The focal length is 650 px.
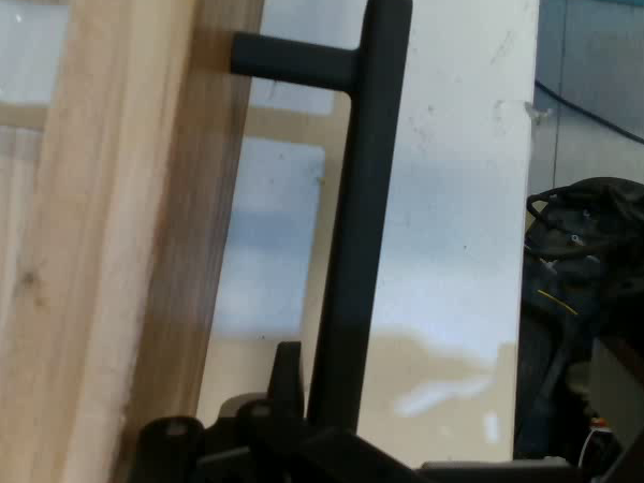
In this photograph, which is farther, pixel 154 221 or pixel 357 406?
pixel 357 406

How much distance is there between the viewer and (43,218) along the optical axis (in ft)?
0.501

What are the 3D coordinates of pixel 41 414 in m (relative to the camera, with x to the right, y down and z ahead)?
(-0.063, 0.039, 0.146)

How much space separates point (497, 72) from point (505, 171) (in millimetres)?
44

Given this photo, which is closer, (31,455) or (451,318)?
(31,455)

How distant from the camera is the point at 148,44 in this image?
6.23 inches

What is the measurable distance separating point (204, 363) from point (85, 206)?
117 mm

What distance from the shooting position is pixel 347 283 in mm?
194

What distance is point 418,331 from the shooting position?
259 millimetres

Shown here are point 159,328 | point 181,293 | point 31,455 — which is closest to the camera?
point 31,455

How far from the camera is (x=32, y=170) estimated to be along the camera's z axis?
0.806 feet

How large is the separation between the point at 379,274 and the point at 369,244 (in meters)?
0.069

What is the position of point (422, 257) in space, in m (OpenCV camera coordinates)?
(0.041, 0.006, 0.265)

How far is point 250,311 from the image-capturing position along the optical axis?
0.261 metres

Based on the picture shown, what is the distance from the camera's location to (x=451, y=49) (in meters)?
0.281

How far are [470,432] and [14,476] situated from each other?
0.167 metres

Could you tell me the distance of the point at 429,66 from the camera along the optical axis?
28.0 cm

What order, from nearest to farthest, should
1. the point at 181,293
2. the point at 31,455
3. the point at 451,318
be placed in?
the point at 31,455
the point at 181,293
the point at 451,318

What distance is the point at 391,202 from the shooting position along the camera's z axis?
10.59 inches

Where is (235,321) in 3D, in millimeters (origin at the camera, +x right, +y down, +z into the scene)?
(-35, 32, 261)

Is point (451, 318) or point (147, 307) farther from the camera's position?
point (451, 318)

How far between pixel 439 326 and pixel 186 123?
140 millimetres

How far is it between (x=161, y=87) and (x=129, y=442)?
0.084 meters
